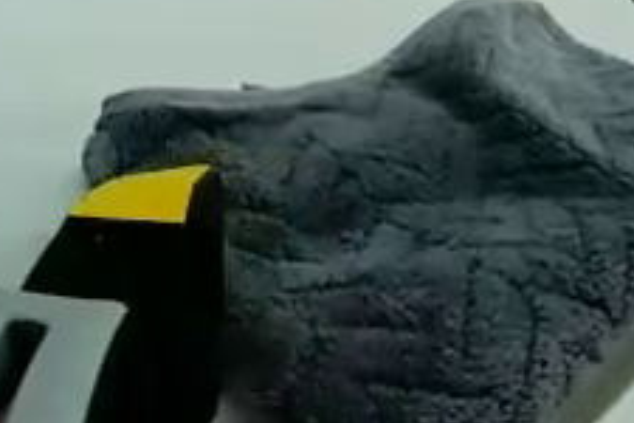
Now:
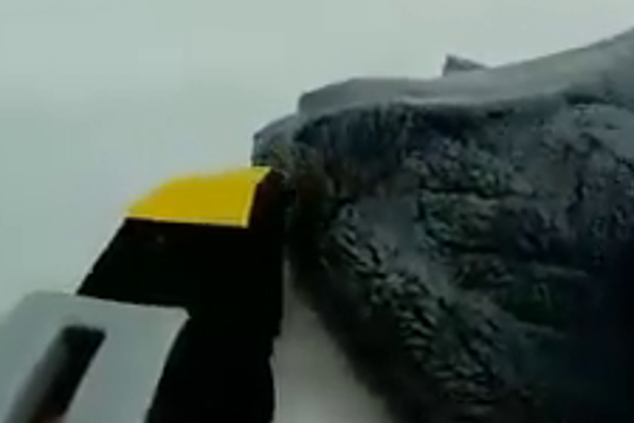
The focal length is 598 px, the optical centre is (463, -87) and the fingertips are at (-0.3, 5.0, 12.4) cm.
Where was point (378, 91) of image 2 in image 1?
[154, 96]
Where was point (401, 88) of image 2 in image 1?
[171, 94]
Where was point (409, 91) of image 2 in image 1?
[175, 96]
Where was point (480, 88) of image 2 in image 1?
[237, 98]
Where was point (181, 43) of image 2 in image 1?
[54, 76]
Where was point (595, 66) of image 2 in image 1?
[341, 84]
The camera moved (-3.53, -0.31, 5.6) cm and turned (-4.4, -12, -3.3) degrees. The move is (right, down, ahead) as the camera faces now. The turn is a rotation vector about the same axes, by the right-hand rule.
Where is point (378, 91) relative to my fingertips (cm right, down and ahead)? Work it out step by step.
Match in image 1: (154, 96)
Lens distortion: too large to triangulate
Depth by eye ≈ 13.2 cm
Right of the camera ≈ -1.9 cm
Down from the camera ≈ 4.1 cm
From the fingertips = (right, down, depth) − fingertips = (-1.9, 4.1, 13.2) − (-0.3, 5.0, 12.4) = (-1.6, -0.9, 0.8) cm
Between the fingers? maybe
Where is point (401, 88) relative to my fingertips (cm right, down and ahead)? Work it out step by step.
Match in image 1: (171, 94)
Lens distortion: too large to triangulate
Depth by eye ≈ 13.5 cm
Right of the camera ≈ -1.5 cm
Down from the camera ≈ 4.1 cm
From the fingertips = (right, down, depth) − fingertips = (-1.5, 4.1, 13.5) − (-0.3, 5.0, 12.4) = (-1.2, -0.9, 1.1) cm
Between the fingers? maybe
